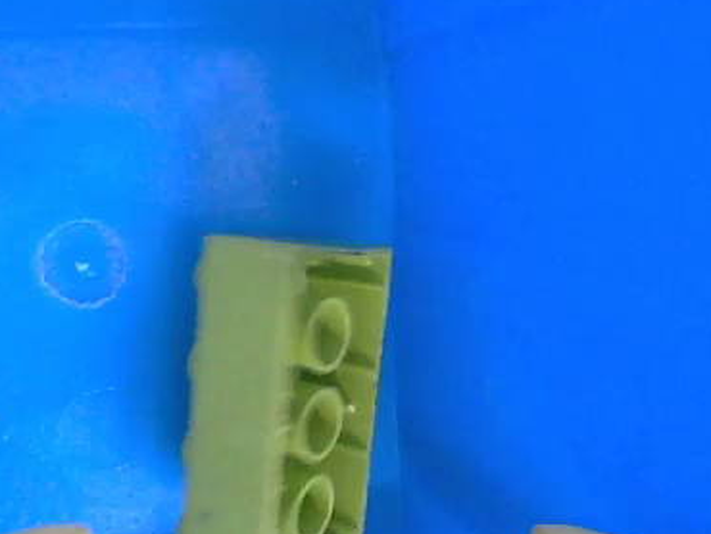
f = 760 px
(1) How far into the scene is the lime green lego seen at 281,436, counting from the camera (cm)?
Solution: 12.2 cm.
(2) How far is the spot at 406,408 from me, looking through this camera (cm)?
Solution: 15.8 cm.
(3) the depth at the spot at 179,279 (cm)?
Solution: 14.5 cm.
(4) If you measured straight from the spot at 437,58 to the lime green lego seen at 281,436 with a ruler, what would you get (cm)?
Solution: 7.0 cm.
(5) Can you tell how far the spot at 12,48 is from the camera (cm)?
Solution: 13.0 cm.
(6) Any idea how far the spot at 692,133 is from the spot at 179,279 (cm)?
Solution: 9.5 cm.
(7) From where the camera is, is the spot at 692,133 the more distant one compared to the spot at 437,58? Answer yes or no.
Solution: No.
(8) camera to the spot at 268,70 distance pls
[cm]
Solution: 14.7 cm.
